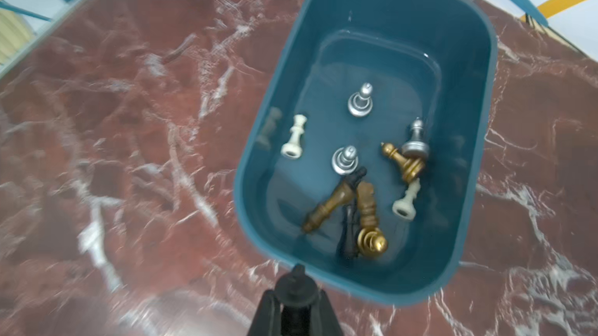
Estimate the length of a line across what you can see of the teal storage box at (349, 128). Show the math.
Actual size ≈ 16.7 cm
Edge pixels: (261, 105), (480, 163)
Apparent size = √((480 - 261)² + (163 - 105)²) = 227 px
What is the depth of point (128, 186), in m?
0.267
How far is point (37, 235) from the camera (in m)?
0.259
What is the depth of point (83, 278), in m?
0.247
